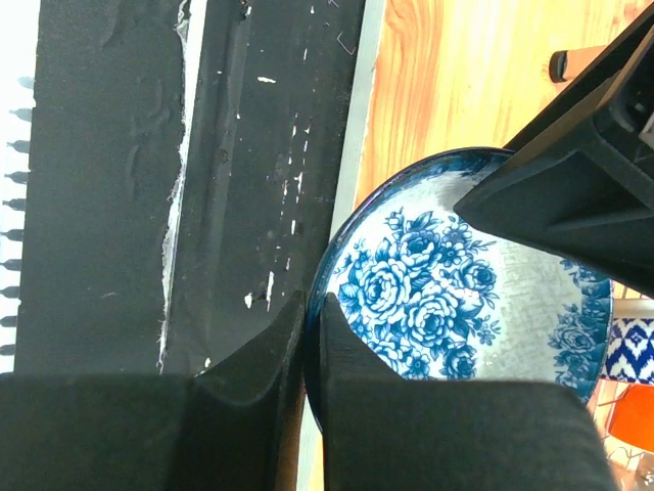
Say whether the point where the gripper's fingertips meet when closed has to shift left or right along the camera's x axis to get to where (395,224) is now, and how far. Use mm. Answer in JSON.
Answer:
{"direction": "right", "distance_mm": 30}

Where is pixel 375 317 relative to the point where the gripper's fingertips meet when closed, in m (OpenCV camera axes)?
(0.024, 0.011, 0.031)

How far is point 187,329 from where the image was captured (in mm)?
202

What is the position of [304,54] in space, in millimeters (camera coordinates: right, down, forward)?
(-11, -92, 210)

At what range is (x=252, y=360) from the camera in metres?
0.09

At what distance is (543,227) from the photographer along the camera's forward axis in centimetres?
13.8

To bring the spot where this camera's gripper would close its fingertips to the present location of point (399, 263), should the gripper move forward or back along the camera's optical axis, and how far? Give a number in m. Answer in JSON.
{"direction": "forward", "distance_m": 0.030}

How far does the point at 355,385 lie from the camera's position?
33mm

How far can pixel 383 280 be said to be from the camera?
179mm

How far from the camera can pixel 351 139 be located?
0.24m

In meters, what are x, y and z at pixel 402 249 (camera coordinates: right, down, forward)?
(0.030, 0.001, 0.177)

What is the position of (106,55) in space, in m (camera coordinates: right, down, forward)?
(-0.080, -0.069, 0.160)

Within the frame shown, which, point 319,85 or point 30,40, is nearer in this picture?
point 30,40

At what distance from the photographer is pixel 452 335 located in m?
0.19

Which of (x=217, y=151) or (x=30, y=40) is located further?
(x=217, y=151)

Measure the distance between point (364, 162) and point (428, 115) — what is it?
0.185 ft

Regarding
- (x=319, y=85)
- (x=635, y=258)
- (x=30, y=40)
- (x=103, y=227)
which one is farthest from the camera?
(x=319, y=85)

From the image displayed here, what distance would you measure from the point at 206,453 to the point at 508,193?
123 millimetres

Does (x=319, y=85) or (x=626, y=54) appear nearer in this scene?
(x=626, y=54)

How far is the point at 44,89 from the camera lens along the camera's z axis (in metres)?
0.15

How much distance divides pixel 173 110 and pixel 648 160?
16.1 cm

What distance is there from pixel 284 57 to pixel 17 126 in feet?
0.37

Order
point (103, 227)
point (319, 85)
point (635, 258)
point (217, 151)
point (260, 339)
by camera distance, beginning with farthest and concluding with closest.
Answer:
point (319, 85) → point (217, 151) → point (103, 227) → point (635, 258) → point (260, 339)

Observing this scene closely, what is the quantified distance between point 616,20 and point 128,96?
40.9cm

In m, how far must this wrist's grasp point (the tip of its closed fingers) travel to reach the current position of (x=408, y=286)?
0.05

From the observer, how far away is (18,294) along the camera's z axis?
0.16m

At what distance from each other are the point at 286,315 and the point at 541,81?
0.30m
